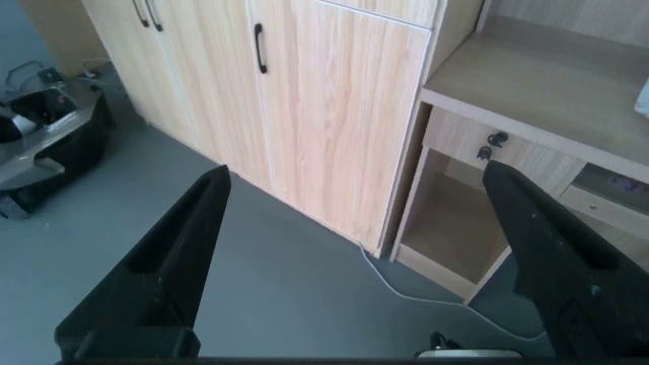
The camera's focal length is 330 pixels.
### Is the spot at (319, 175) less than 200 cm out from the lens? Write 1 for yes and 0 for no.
1

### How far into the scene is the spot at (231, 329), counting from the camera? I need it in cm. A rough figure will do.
I'd estimate 91 cm.

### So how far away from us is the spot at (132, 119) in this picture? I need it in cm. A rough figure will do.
I'd say 139 cm.

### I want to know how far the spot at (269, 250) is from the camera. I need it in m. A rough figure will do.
I'd say 1.06 m.

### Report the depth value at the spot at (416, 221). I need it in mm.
Depth: 1002 mm.

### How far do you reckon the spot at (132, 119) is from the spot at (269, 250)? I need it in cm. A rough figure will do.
Best guess: 85 cm.

